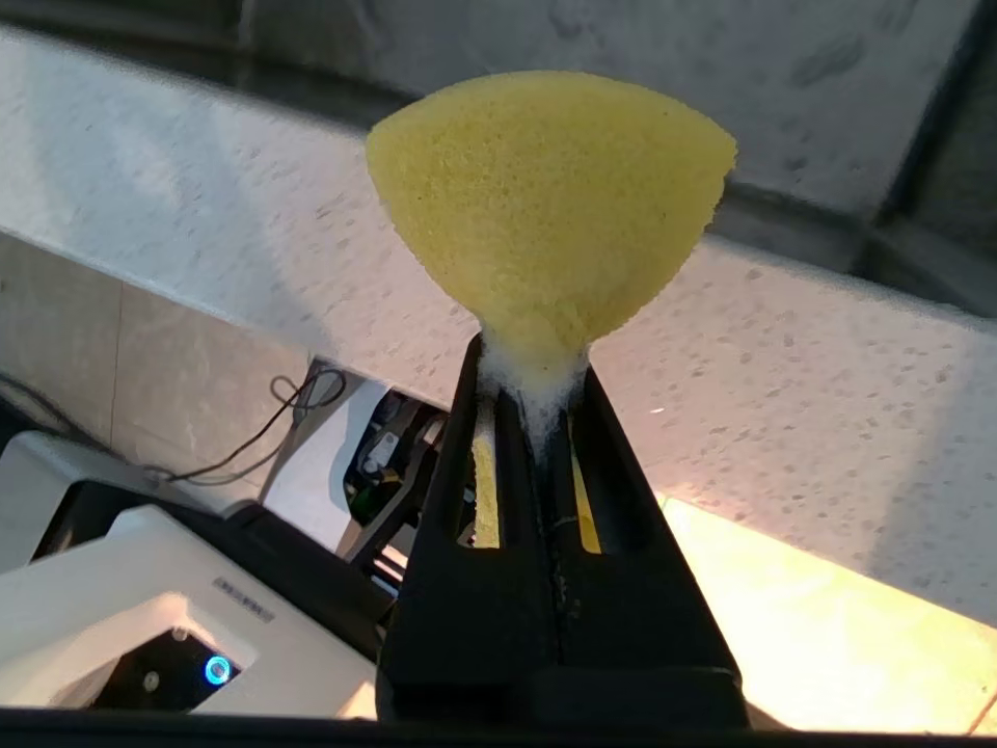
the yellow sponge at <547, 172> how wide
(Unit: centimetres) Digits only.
4.2
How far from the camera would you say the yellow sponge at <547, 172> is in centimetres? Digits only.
9.4
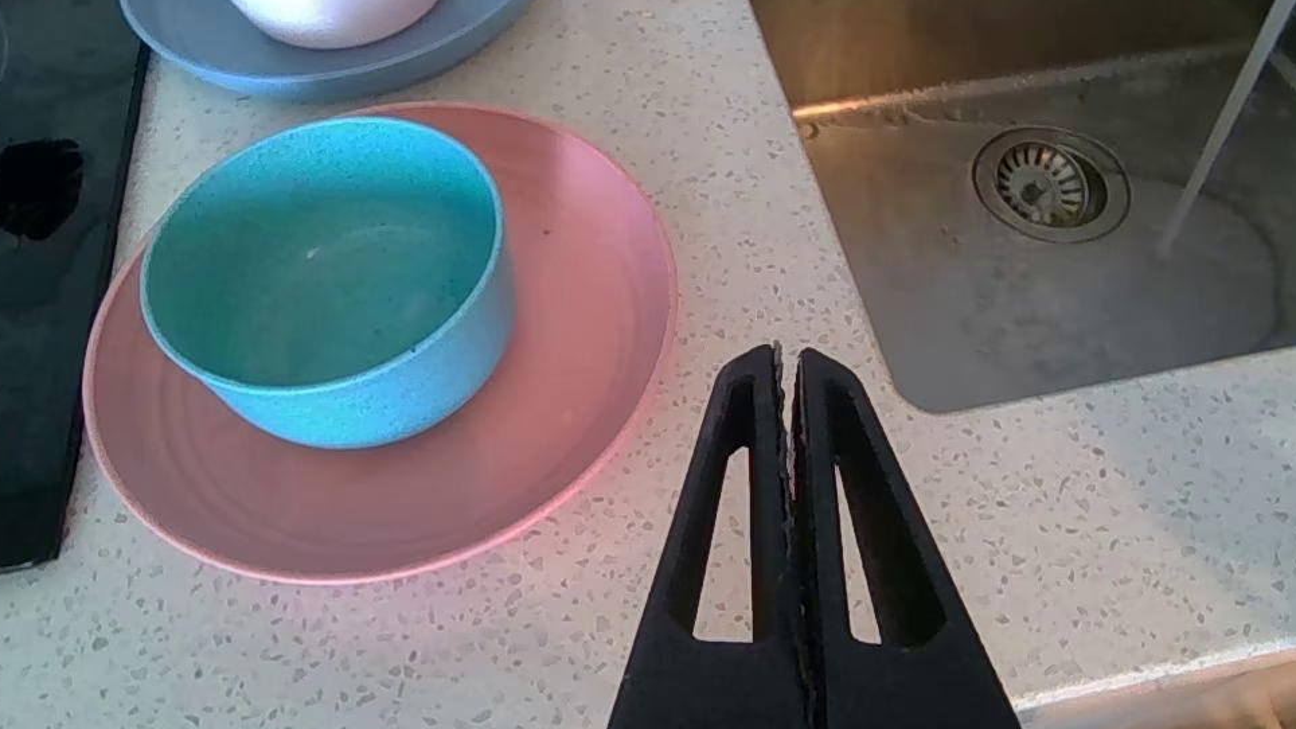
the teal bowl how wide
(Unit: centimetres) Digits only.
11.4
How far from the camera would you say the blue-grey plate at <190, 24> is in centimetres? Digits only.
39.4
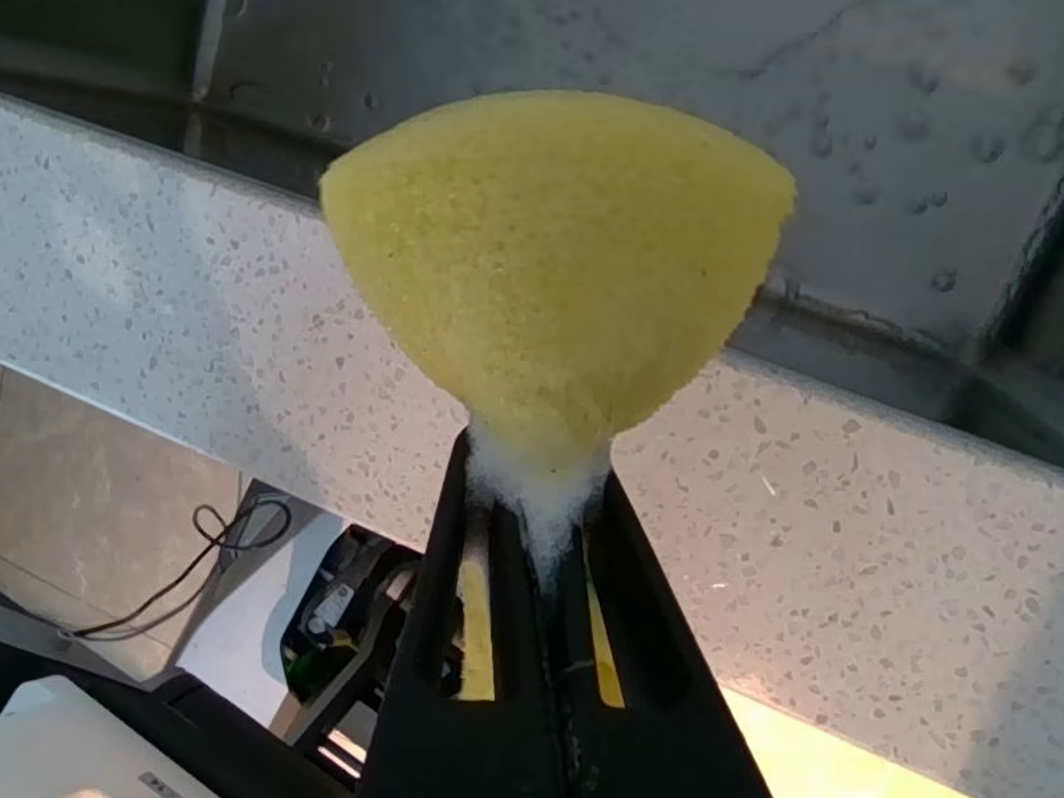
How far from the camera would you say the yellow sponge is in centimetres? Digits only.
9.5
